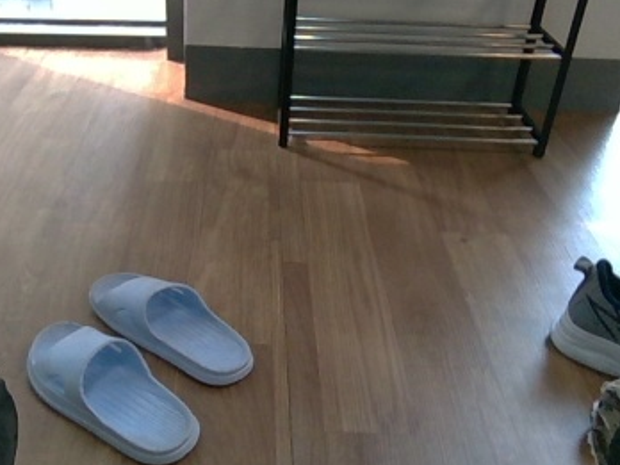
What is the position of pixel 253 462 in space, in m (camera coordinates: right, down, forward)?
(-0.057, 0.231, 0.706)

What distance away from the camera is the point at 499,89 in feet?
5.212

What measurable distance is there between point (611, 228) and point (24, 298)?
2.875ft

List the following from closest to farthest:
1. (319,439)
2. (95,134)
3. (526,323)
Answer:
(319,439)
(526,323)
(95,134)

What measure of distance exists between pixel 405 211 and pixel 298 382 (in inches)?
17.12

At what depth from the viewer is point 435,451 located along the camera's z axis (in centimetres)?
73.8

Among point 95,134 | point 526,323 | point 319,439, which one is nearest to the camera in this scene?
point 319,439

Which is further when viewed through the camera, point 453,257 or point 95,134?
point 95,134

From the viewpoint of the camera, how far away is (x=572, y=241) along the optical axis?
1.106 metres

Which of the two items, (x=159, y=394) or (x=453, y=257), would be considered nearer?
(x=159, y=394)

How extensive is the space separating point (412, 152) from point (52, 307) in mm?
747

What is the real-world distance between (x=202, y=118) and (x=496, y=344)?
32.03 inches

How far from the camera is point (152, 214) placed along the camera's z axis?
3.615ft

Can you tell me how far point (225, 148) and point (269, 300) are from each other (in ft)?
1.598

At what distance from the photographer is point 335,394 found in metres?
0.794

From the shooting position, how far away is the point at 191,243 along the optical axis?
40.71 inches

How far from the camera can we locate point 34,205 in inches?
43.37

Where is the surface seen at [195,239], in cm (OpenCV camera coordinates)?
(-17.1, 1.1, 104.4)

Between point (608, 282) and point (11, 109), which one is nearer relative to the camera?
point (608, 282)

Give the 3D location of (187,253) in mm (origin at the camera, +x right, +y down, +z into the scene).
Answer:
(-176, 31, 1009)

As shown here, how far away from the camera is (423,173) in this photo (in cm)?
128.2

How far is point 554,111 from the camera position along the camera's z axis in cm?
146.6

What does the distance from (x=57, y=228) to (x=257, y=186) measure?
34.1cm
